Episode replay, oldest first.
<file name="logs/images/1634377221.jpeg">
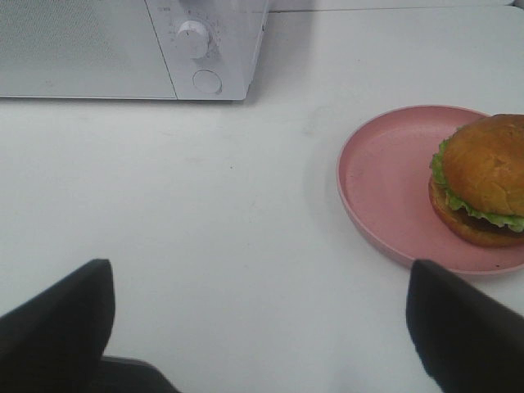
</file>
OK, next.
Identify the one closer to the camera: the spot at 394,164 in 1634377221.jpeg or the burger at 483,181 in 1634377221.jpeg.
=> The burger at 483,181 in 1634377221.jpeg.
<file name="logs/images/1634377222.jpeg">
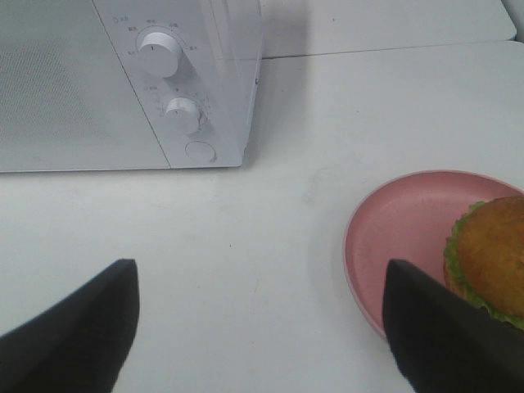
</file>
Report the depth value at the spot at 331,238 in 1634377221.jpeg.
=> Roughly 39.7 centimeters.
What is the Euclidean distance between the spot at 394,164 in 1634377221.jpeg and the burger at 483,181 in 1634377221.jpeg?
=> Roughly 12.5 centimeters.
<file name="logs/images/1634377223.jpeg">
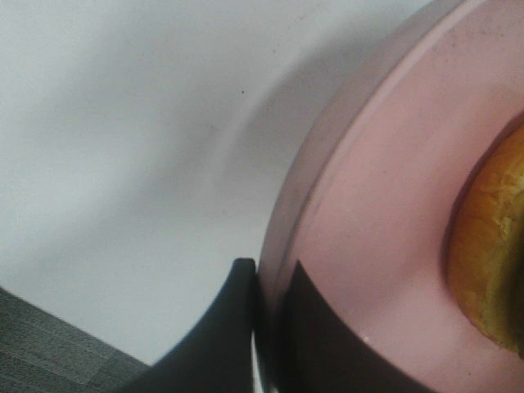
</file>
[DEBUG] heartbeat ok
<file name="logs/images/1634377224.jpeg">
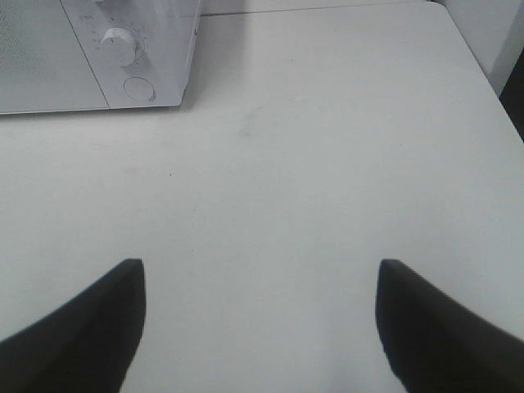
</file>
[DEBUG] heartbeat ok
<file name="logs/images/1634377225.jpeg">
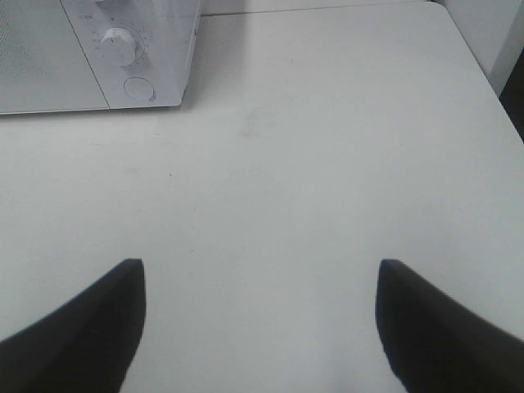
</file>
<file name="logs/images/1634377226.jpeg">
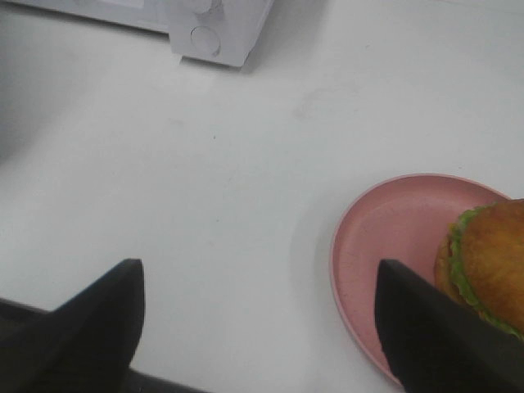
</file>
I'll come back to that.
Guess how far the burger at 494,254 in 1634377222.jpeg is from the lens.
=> Roughly 30.4 centimeters.
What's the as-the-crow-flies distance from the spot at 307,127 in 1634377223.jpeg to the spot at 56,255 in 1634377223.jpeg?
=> Roughly 14.0 centimeters.
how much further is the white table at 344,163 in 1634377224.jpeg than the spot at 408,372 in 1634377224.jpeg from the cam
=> Roughly 35.6 centimeters.
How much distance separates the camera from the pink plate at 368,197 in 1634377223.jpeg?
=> Roughly 11.9 centimeters.
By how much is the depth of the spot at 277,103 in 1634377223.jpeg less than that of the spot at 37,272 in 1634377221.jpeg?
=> 19.1 centimeters.
